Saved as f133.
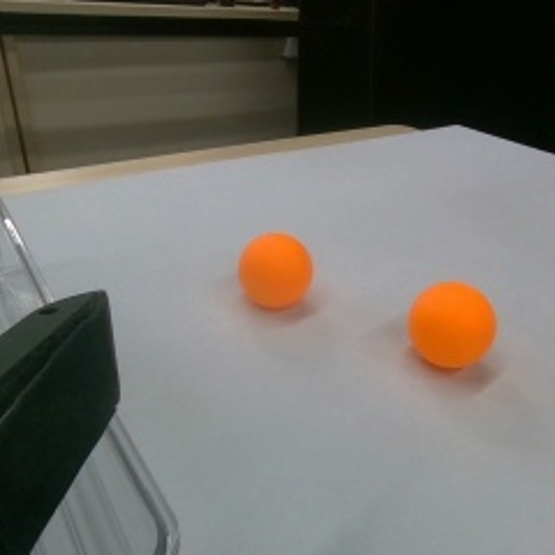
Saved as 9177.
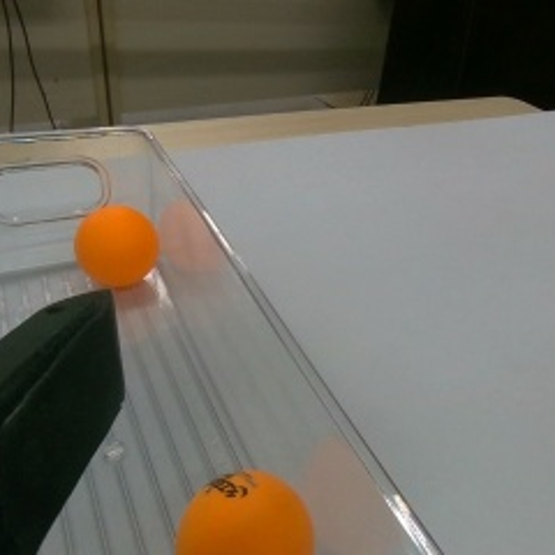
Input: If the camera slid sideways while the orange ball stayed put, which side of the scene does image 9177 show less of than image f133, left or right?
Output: Left.
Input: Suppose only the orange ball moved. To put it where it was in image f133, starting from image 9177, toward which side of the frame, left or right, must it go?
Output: Right.
